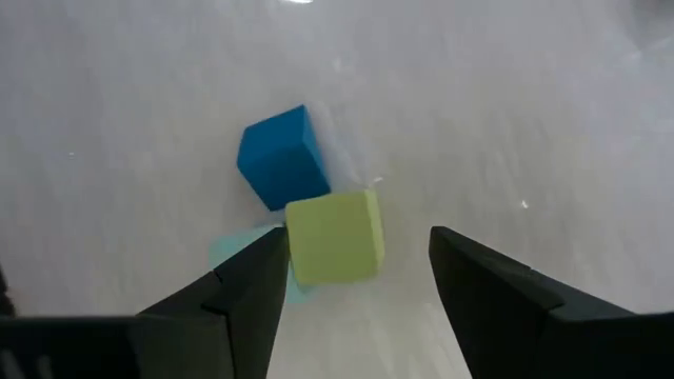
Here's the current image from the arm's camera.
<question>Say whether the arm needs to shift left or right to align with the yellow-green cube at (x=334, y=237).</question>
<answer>left</answer>
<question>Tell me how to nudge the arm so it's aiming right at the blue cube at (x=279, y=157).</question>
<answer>3.3 cm left, then 2.0 cm up</answer>
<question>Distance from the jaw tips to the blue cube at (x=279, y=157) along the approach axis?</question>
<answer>roughly 3.6 cm</answer>
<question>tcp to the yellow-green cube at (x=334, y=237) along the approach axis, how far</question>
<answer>roughly 0.6 cm</answer>
